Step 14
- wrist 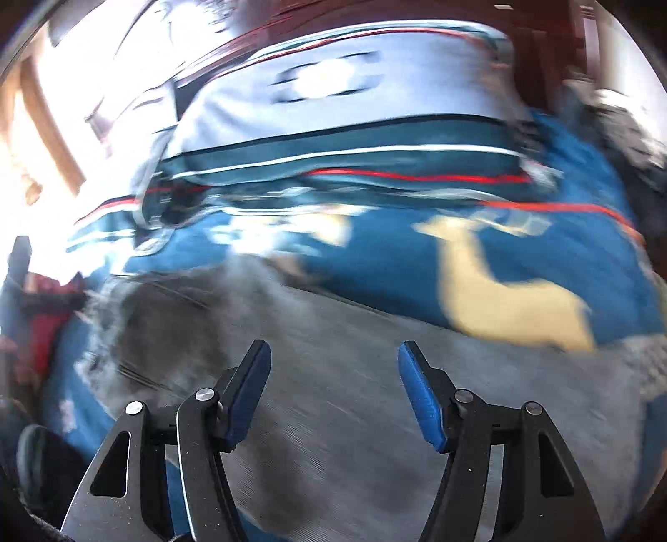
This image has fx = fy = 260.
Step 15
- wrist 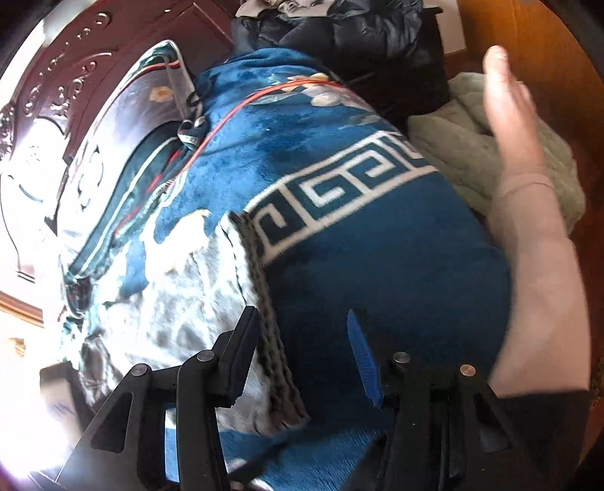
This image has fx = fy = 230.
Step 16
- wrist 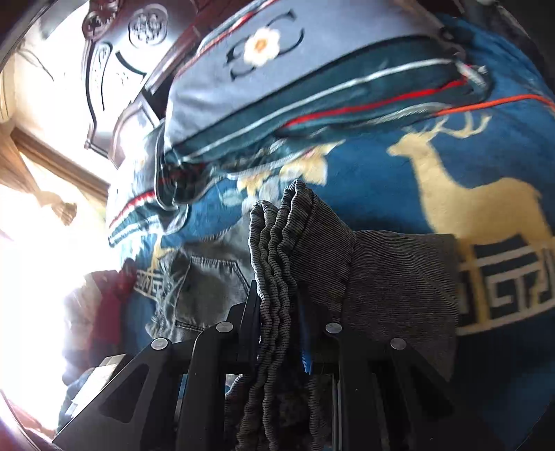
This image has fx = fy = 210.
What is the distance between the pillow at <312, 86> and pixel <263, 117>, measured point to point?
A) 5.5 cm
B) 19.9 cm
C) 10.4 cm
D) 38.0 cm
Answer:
C
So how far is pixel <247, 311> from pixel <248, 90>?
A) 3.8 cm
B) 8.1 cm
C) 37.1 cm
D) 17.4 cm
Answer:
C
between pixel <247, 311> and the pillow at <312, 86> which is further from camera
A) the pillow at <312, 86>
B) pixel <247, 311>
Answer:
A
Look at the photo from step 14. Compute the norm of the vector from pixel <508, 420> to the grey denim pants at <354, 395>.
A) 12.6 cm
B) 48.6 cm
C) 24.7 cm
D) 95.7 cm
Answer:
A
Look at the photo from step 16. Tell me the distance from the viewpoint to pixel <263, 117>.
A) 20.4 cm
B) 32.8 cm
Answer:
B
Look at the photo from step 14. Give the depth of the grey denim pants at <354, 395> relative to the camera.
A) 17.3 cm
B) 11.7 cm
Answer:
A
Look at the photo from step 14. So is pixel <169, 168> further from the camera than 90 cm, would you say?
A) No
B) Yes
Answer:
A
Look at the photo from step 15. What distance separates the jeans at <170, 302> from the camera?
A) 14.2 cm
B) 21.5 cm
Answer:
B
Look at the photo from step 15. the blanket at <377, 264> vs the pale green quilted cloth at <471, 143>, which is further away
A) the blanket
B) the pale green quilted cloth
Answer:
B
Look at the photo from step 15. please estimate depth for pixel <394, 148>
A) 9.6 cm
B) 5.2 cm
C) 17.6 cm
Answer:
C
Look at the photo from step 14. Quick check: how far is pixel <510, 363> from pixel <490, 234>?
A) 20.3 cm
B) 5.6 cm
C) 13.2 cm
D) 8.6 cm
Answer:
C
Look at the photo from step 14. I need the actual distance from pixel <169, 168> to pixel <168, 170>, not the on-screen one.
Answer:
0.4 cm
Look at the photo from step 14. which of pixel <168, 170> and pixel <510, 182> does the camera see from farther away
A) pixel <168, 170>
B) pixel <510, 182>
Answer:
A
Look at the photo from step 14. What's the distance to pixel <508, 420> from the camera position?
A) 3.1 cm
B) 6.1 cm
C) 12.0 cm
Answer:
B
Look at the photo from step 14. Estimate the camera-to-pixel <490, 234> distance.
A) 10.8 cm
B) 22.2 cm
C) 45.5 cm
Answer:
B
